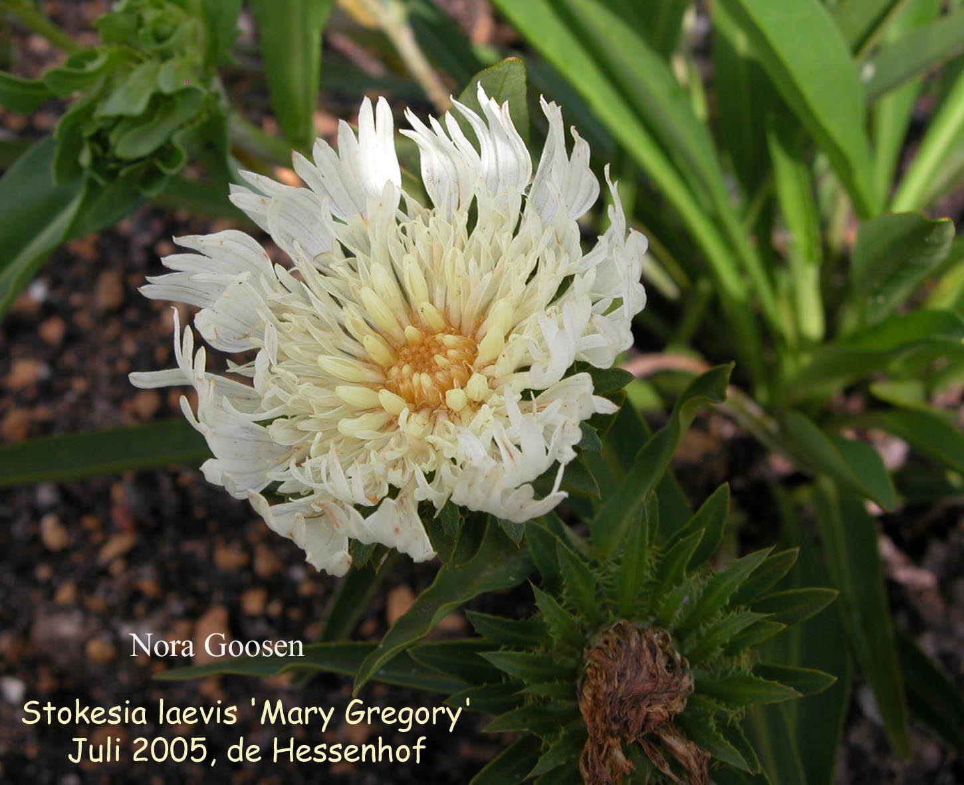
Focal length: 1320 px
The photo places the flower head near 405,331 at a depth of 18.1 cm.
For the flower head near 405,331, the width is 6.6 cm.
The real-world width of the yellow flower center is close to 1.3 cm.
